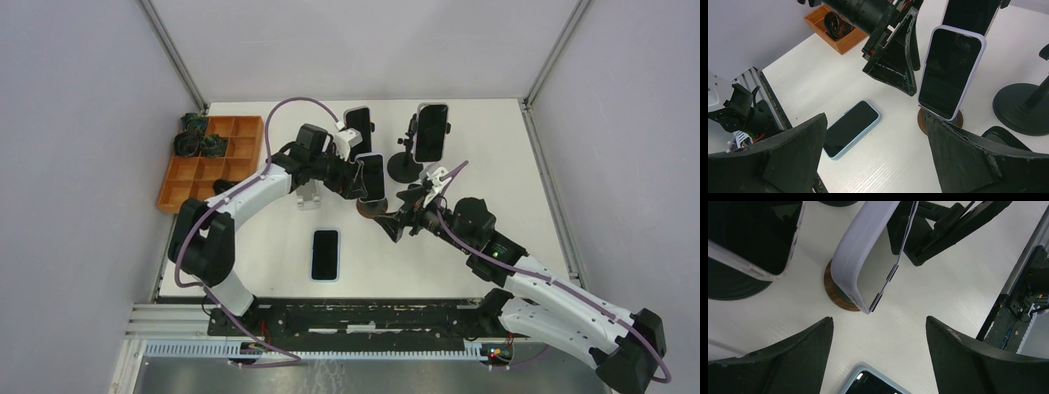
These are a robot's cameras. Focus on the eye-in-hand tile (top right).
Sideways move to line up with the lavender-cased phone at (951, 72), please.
Right by 11.3 centimetres
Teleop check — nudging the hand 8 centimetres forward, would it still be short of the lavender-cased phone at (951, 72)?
Yes
